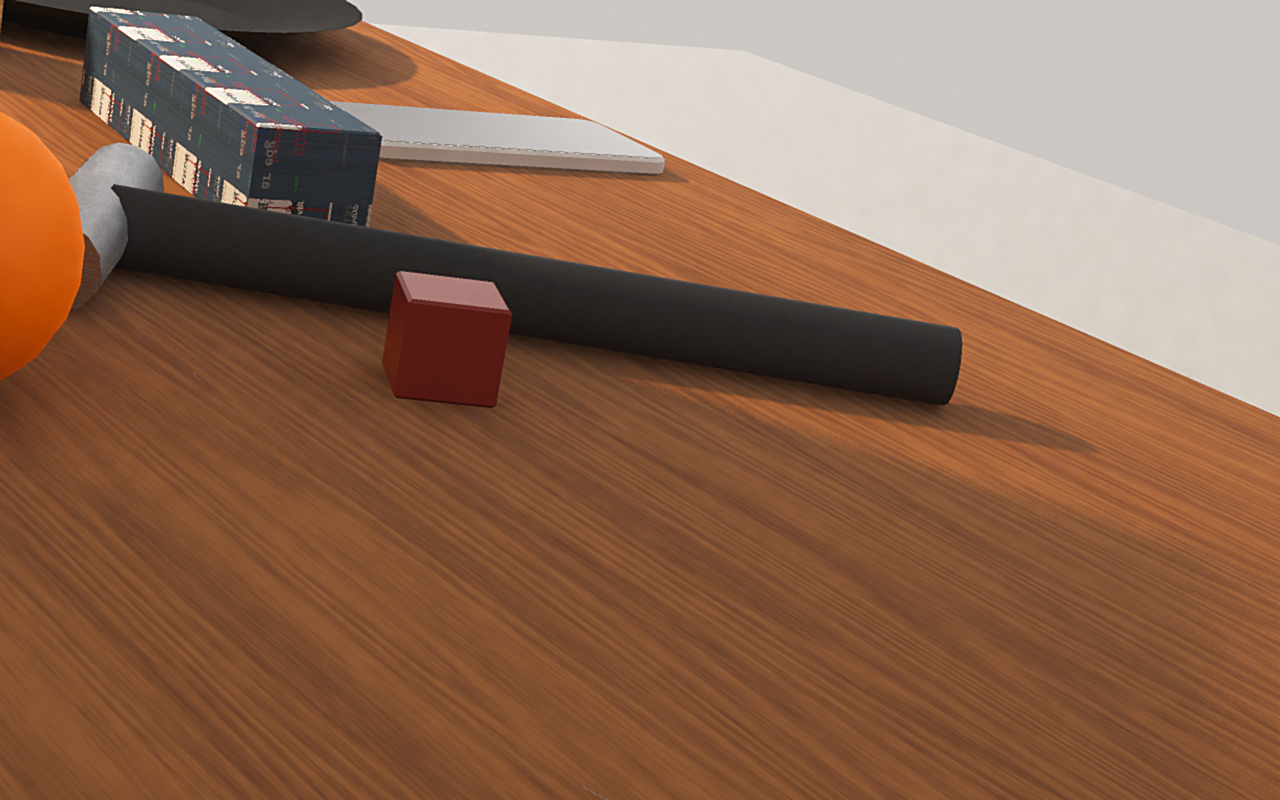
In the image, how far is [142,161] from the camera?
71.4cm

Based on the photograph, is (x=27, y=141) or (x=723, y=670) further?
(x=27, y=141)

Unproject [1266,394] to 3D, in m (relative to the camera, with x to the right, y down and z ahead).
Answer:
(1.144, -0.010, 4.058)

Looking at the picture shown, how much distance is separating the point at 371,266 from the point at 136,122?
0.204 m

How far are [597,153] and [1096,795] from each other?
1.775ft

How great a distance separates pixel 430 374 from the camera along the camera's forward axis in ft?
2.003

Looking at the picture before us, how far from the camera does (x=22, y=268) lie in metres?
0.519

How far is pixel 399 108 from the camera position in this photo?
962mm

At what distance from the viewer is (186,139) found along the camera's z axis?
2.581 ft

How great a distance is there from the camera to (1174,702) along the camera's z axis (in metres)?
0.508

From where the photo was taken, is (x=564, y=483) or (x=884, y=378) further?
(x=884, y=378)

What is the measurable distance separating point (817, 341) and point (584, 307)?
0.073 metres

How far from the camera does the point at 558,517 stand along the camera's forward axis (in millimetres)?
547

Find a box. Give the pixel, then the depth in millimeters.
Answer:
(226, 118), 754 millimeters

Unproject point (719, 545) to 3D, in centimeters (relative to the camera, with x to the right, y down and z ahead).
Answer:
(2.0, 3.6, 54.9)

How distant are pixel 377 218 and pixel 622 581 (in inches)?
12.58

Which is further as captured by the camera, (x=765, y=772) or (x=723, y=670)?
(x=723, y=670)

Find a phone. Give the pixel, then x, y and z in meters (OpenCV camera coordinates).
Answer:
[503,140], at (-0.058, -0.109, 0.938)

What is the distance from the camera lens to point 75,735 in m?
0.397
